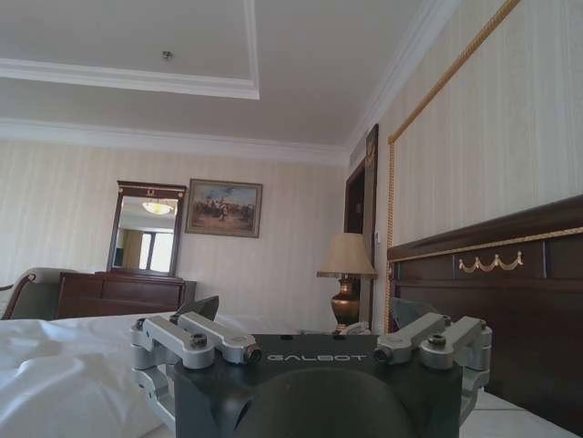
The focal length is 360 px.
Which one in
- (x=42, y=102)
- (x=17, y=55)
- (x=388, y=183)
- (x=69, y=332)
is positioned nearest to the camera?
(x=69, y=332)

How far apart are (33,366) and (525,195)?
4.201 ft

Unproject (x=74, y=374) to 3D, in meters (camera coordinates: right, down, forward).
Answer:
(-0.400, 0.287, 0.662)

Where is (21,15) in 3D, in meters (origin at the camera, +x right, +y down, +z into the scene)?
(-1.762, -1.361, 2.348)

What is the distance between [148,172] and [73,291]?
1374 mm

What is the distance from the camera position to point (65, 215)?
3674mm

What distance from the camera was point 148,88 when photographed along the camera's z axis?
2.951m

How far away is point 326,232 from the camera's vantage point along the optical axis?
149.13 inches

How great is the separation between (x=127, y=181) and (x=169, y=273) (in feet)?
3.429

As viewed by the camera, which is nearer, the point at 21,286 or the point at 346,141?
the point at 21,286

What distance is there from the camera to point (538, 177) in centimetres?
100.5

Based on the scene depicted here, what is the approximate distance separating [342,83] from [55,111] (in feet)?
9.291

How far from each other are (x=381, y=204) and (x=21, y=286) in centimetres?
292.6

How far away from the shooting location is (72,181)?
3735 mm

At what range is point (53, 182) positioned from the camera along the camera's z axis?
3721 mm

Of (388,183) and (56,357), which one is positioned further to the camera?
(388,183)

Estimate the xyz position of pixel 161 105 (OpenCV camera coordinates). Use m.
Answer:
(-1.149, -1.053, 3.237)

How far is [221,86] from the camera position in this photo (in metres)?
2.971

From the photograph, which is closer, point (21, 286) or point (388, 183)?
point (388, 183)

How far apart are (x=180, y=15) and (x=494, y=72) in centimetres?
189.4

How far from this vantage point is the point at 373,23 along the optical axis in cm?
206.9

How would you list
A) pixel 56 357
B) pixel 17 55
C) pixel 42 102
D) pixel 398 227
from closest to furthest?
1. pixel 56 357
2. pixel 398 227
3. pixel 17 55
4. pixel 42 102

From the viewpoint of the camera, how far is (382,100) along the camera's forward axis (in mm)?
2697
